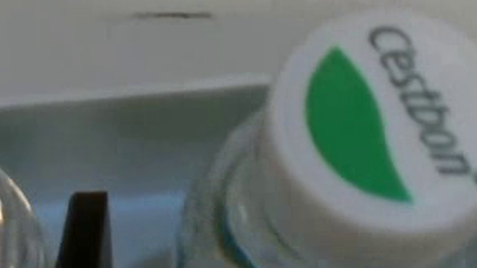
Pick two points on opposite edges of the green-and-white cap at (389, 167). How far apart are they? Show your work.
Real size ≈ 3.4 cm
Endpoints: (389, 10), (389, 267)
Size in the image = 267 − 10 = 257 px
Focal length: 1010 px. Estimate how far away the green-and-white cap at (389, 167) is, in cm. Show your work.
Distance = focal length × real size / size in the image = 1010 × 3.4 / 257 = 13.4 cm
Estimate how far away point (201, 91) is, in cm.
25.4
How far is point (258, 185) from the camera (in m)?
0.149
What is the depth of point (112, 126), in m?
0.269
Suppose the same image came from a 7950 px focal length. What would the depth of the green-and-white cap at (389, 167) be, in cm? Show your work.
Distance = focal length × real size / size in the image = 7950 × 3.4 / 257 = 105.2 cm
